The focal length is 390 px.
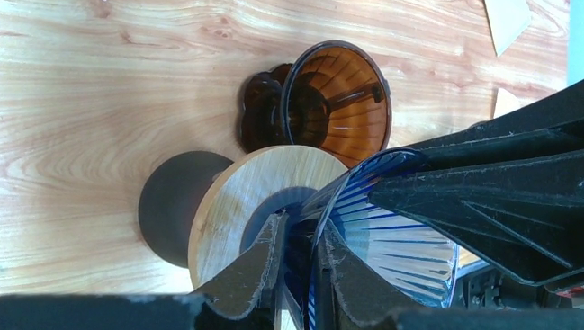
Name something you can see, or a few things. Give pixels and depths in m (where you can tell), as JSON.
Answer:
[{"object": "wooden ring", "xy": [248, 190]}, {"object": "blue dripper", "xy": [401, 244], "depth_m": 0.180}]

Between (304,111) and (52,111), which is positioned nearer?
(52,111)

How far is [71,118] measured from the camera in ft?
0.85

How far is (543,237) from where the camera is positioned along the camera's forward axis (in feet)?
0.47

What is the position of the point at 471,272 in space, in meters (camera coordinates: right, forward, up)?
(0.256, 0.540, -0.152)

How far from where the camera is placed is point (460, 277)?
52.6 centimetres

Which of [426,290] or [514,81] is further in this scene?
[514,81]

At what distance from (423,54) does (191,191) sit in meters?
0.33

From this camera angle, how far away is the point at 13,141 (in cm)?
24.1

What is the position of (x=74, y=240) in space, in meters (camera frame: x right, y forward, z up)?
(-0.146, 0.262, -0.051)

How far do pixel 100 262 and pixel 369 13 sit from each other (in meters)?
0.34

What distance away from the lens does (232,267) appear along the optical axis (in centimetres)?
9.3

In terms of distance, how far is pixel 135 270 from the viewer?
0.28 meters

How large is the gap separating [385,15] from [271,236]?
37.1cm

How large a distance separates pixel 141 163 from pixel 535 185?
0.25 meters

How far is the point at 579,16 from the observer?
0.74 m

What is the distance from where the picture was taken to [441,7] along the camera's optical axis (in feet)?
1.57

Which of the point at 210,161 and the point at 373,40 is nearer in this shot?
the point at 210,161
